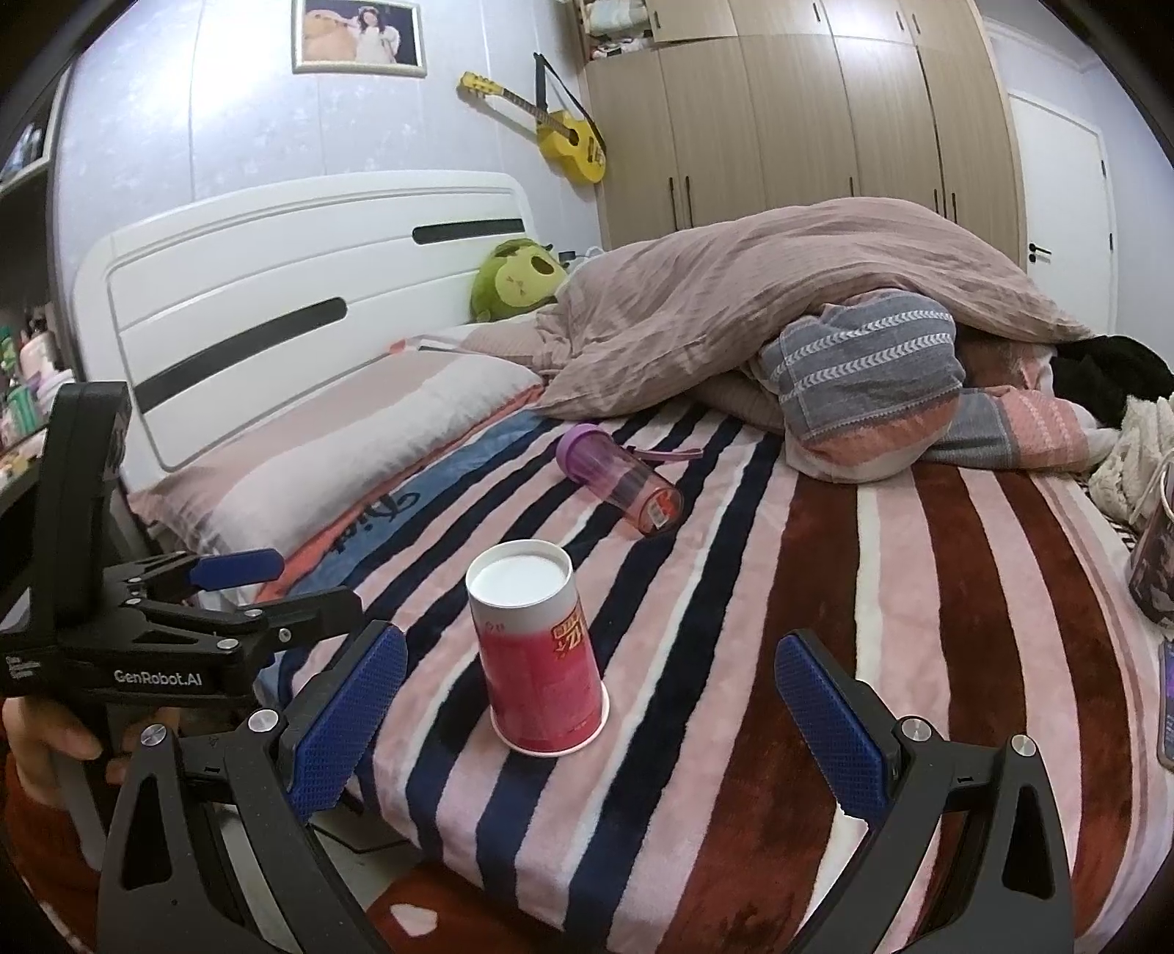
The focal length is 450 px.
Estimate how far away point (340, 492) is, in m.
0.481
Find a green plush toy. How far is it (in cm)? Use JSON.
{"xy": [519, 279], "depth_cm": 118.4}
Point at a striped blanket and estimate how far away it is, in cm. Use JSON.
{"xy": [674, 839], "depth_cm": 19.9}
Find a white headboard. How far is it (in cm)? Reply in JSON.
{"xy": [238, 303], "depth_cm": 63.9}
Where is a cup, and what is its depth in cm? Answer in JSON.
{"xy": [548, 693], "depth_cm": 23.3}
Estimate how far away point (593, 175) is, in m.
1.754
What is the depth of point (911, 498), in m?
0.408
